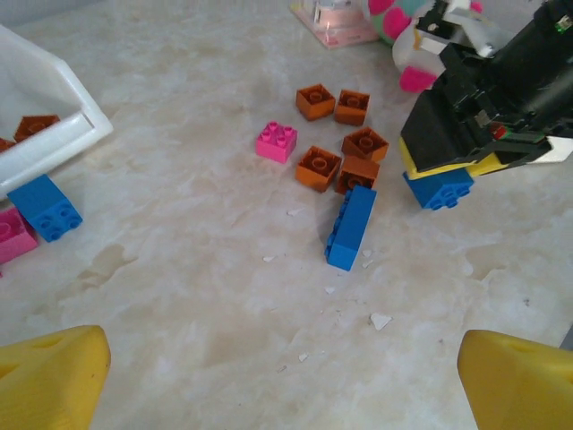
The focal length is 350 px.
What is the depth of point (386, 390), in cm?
23.2
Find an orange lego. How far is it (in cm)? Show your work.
Location: (364, 143)
Edges: (344, 138), (386, 147)
Apparent size = sqrt((386 - 344)**2 + (147 - 138)**2) = 43 px
Real size ~ 4.2 cm
Distance from the camera = focal length * real size / apparent size = 350 * 4.2 / 43 = 34.2 cm
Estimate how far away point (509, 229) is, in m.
0.313
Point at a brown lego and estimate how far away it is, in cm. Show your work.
Location: (317, 169)
Edges: (309, 186), (325, 151)
Apparent size = sqrt((325 - 309)**2 + (186 - 151)**2) = 38 px
Real size ~ 3.7 cm
Distance from the camera = focal length * real size / apparent size = 350 * 3.7 / 38 = 34.1 cm
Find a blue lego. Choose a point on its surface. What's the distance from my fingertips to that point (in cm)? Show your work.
Where the fingertips would meet: at (283, 346), depth ~ 9.4 cm
Blue lego: at (40, 202), depth ~ 27.2 cm
Ahead = object depth - fingertip depth = 27.2 - 9.4 = 17.8 cm
Right of the fingertips ~ -18.8 cm
Down from the fingertips ~ -4.7 cm
Total distance = sqrt(ahead**2 + right**2 + down**2) = sqrt(17.8**2 + (-18.8)**2 + (-4.7)**2) = 26.3 cm
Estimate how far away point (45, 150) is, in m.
0.297
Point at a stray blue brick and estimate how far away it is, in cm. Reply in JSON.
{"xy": [440, 190], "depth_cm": 27.4}
